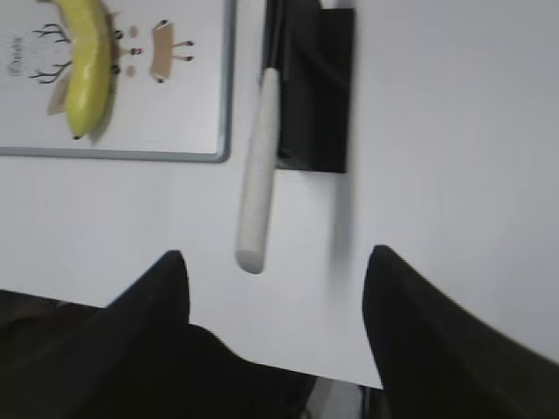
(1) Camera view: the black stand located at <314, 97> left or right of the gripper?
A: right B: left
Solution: A
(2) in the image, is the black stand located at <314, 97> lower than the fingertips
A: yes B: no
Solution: B
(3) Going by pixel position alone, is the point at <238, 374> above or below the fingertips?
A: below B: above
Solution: A
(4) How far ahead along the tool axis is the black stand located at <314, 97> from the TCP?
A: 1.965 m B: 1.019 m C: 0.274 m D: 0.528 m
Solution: C
